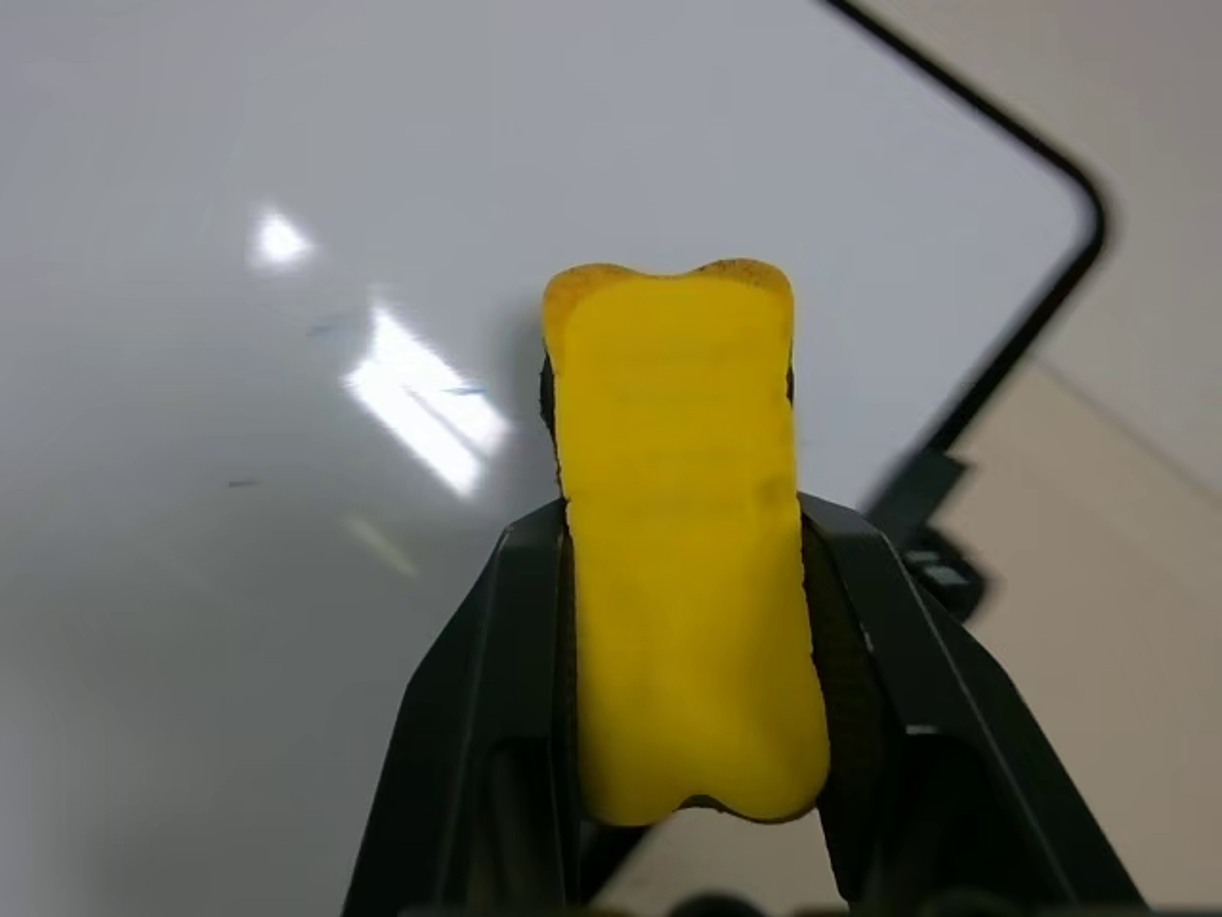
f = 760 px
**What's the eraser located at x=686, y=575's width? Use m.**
0.025 m

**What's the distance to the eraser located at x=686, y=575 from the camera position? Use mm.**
81 mm

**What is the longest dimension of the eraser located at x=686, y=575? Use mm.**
63 mm

